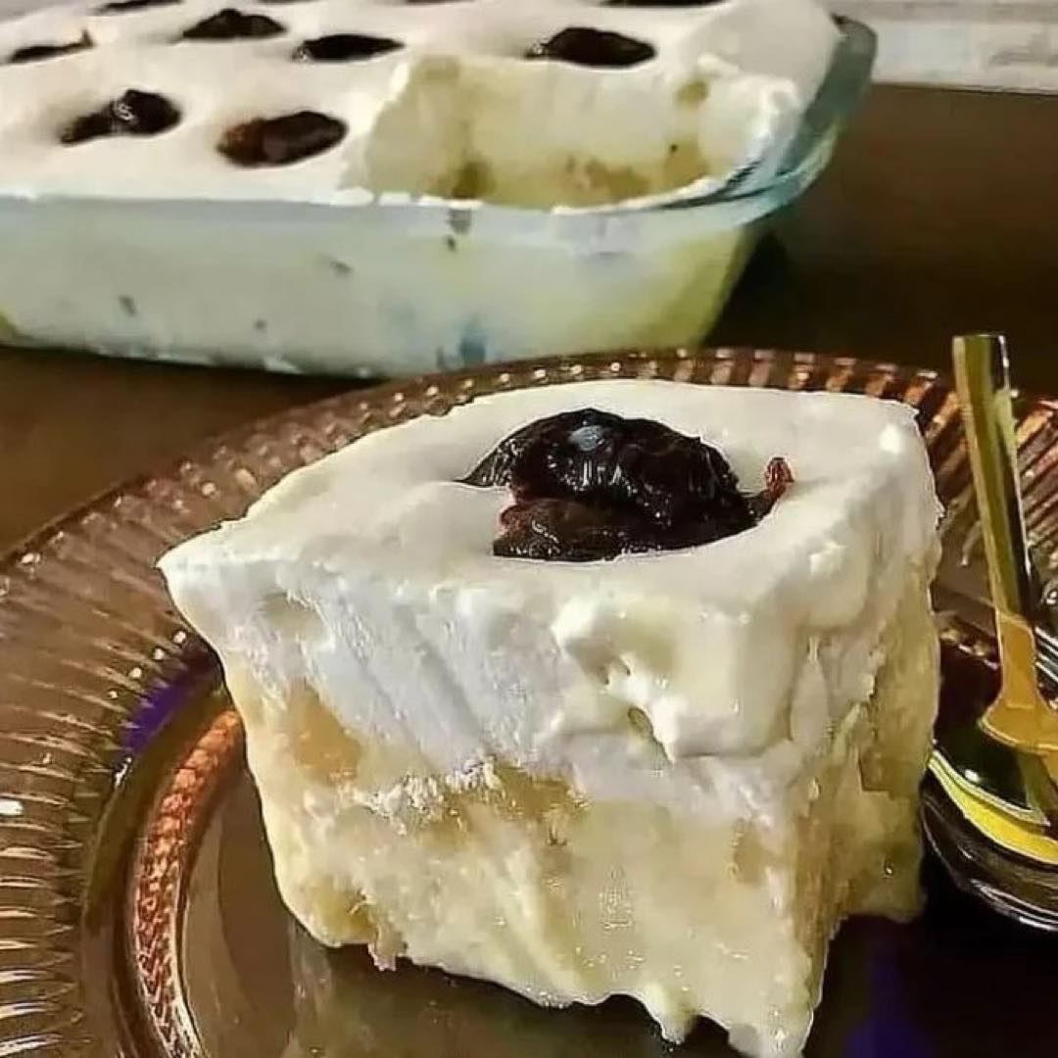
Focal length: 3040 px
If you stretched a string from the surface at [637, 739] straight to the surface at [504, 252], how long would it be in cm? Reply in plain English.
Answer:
I'd say 14.7 centimetres.
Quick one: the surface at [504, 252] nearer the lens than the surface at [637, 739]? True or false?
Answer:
false
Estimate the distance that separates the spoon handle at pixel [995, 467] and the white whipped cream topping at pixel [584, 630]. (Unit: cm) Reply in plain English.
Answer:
8.2 centimetres or so.
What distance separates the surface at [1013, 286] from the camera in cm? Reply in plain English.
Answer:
Close to 47.4 centimetres.
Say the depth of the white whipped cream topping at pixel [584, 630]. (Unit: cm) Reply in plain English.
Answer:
Close to 29.4 centimetres.
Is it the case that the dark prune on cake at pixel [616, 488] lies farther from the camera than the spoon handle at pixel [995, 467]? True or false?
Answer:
false
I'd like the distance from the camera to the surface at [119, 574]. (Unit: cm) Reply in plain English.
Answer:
Estimated at 38.8 centimetres.
